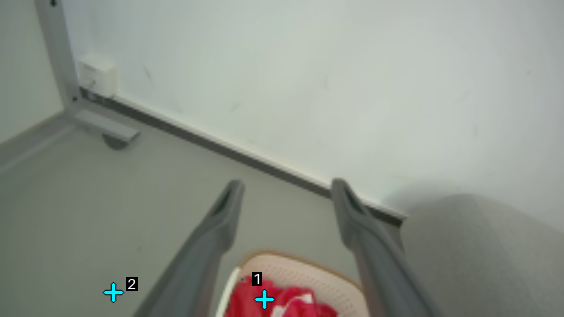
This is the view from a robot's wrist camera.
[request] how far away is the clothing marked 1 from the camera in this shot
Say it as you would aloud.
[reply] Four hundred thirty-eight millimetres.
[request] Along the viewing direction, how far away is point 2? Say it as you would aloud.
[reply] Three hundred ninety-six millimetres.
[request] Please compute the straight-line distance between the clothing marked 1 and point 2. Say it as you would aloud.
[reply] Two hundred ninety-three millimetres.
